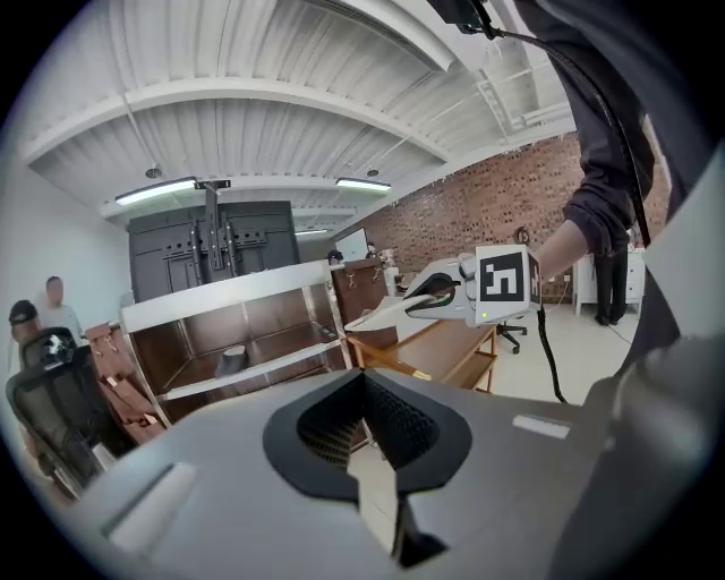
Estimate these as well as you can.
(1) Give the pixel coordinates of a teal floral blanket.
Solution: Not in the image.
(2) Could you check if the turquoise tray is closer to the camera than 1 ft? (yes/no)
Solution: Not found.
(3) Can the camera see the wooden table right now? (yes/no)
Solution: Yes.
